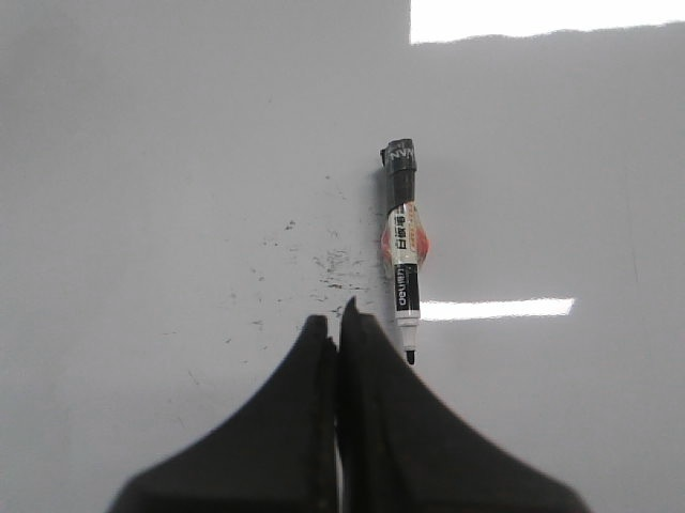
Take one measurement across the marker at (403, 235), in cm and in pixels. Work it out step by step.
Actual size ≈ 11.3 cm
Opposite edges: (389, 143), (417, 325)
Size in pixels = sqrt((417 - 389)^2 + (325 - 143)^2) = 184 px
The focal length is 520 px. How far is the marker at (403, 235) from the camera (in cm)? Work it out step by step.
Depth = focal length * actual size / size in pixels = 520 * 11.3 / 184 = 31.9 cm
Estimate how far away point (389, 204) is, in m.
0.325
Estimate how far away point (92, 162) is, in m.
0.358
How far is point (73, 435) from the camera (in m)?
0.322
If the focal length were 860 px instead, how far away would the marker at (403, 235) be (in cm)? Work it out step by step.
Depth = focal length * actual size / size in pixels = 860 * 11.3 / 184 = 52.8 cm
